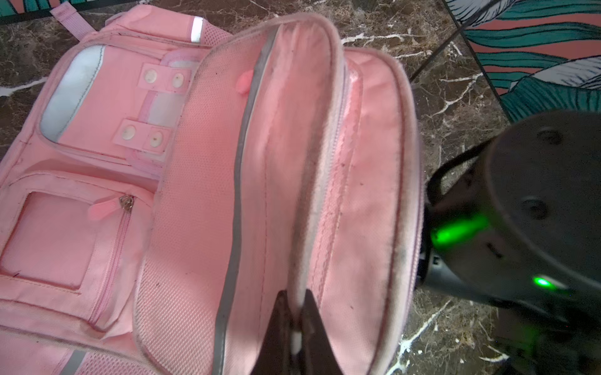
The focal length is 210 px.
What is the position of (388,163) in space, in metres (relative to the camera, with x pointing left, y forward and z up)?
(-0.044, 0.098, 0.007)

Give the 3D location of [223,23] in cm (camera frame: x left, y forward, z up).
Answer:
(11.3, 33.5, 23.4)

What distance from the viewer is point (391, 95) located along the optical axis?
0.104 m

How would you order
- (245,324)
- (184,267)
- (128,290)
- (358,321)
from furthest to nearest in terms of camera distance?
(128,290) > (184,267) > (245,324) > (358,321)

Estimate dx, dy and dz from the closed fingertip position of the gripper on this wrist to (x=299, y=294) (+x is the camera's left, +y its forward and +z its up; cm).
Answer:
(-0.3, -1.2, 0.9)

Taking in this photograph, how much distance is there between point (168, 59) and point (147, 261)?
202 millimetres

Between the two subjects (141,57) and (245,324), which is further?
(141,57)

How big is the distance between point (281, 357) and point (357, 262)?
51 mm

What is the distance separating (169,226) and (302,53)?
149mm

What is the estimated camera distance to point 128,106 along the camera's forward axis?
8.79 inches

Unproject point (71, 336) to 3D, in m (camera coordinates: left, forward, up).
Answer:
(0.191, 0.180, -0.125)

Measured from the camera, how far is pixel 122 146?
8.31 inches

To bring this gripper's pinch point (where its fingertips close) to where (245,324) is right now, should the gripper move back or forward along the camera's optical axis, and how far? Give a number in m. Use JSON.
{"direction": "forward", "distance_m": 0.023}

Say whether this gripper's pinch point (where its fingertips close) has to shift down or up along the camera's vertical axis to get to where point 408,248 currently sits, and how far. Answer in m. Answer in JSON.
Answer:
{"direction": "up", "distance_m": 0.024}

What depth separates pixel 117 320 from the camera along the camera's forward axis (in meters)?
0.182

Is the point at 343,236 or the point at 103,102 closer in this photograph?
the point at 343,236

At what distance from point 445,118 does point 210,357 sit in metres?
0.480

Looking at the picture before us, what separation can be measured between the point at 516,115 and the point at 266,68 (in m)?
0.641

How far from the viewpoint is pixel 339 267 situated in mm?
100

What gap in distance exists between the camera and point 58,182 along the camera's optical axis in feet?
0.661

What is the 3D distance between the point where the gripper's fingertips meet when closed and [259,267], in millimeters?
30

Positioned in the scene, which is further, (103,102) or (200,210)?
(103,102)

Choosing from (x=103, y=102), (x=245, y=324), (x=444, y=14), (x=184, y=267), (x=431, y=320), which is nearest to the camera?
(x=245, y=324)

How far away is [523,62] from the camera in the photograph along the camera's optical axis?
44.3 centimetres

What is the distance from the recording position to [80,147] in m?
0.208

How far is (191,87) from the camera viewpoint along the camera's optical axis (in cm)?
19.0

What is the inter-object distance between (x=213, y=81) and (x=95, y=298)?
205 mm
